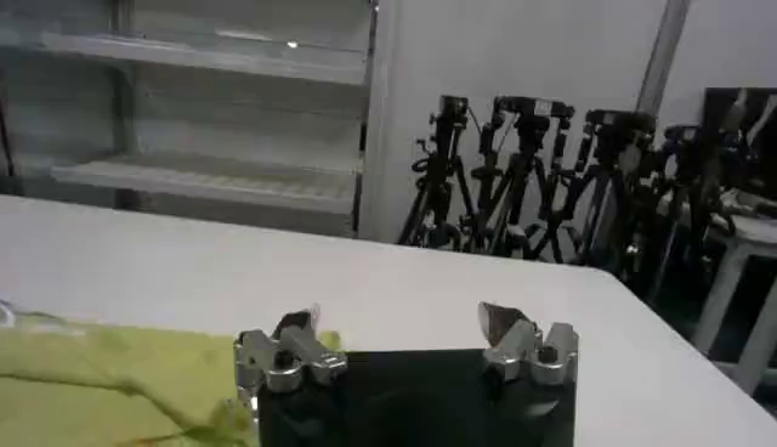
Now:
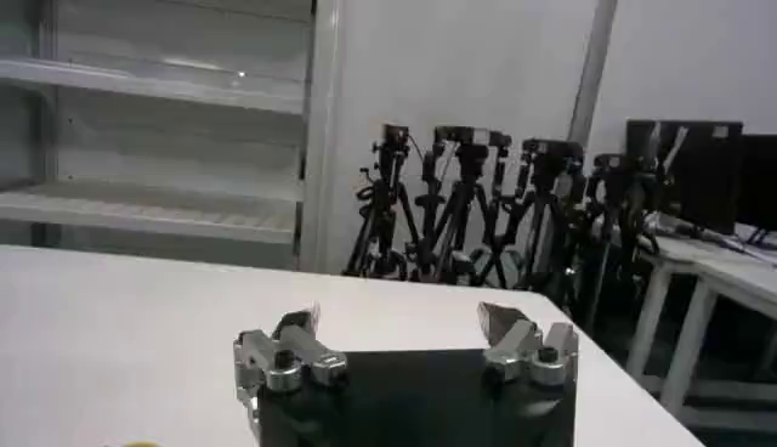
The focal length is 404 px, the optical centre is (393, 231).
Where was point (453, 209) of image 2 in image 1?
[509, 182]
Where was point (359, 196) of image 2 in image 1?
[415, 168]
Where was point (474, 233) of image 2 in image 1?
[530, 208]
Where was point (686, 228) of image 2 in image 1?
[768, 208]
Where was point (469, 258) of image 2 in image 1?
[523, 232]
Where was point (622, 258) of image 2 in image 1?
[690, 237]
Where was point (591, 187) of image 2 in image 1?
[661, 162]
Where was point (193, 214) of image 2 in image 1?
[257, 183]
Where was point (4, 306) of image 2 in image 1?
[115, 261]
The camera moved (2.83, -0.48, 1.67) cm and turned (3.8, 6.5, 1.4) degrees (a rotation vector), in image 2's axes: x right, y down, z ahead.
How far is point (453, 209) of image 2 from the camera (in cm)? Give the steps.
Match in image 1: (509, 182)
Lens distortion: small
Corrected for the turn = (509, 182) rotated by (-3.8, -6.5, -1.4) degrees = (459, 208)
Disparity in x = 459 - 453 = 6 px, too small to triangulate
Depth by eye ≈ 132.9 cm
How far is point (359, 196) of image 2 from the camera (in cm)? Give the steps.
Match in image 1: (415, 168)
Lens distortion: small
Corrected for the turn = (415, 168) rotated by (-3.8, -6.5, -1.4) degrees = (368, 195)
Disparity in x = 368 - 359 = 9 px, too small to triangulate
Depth by eye ≈ 140.9 cm
